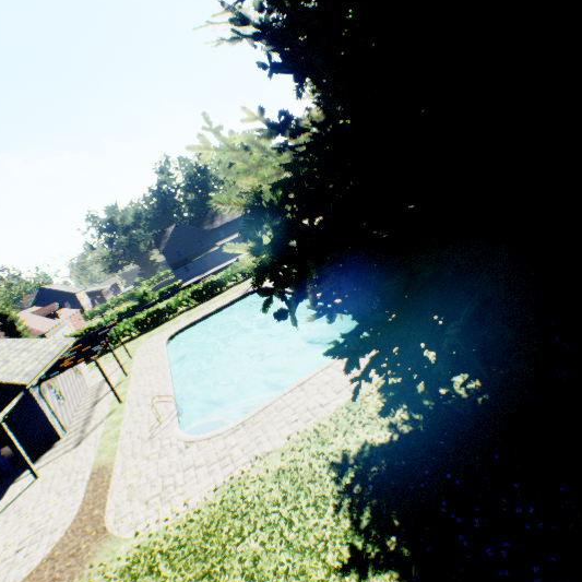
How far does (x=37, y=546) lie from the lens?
10.9 metres

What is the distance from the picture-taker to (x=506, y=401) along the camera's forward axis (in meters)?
8.45

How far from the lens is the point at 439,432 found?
8.35 m

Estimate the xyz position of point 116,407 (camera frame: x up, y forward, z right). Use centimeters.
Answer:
(-639, 1919, -959)

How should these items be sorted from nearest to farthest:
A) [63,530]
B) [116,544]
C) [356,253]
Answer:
[356,253]
[116,544]
[63,530]

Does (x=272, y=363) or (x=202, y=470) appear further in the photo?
(x=272, y=363)

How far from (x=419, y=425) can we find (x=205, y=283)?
3253 centimetres

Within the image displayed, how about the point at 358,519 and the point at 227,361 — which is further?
the point at 227,361

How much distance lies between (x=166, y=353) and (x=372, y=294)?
70.1ft

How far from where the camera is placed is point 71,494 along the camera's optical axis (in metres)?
12.9

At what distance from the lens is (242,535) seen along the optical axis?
26.4 feet

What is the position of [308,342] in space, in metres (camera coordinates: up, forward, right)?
(-3.24, 22.40, 1.07)

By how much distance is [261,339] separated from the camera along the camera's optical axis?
27688mm

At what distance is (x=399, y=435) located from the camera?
8.90m

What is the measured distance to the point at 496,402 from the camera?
149 inches

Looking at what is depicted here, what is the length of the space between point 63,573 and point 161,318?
96.4ft

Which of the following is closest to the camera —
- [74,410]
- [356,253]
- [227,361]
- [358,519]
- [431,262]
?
[356,253]

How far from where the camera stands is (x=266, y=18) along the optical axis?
6.99 metres

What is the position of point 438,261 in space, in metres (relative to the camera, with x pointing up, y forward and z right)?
(0.51, 6.02, 2.51)

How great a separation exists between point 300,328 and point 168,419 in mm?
12549

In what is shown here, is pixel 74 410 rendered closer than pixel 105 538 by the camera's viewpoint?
No

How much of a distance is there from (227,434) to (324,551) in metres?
5.90

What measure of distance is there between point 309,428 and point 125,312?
47998 millimetres
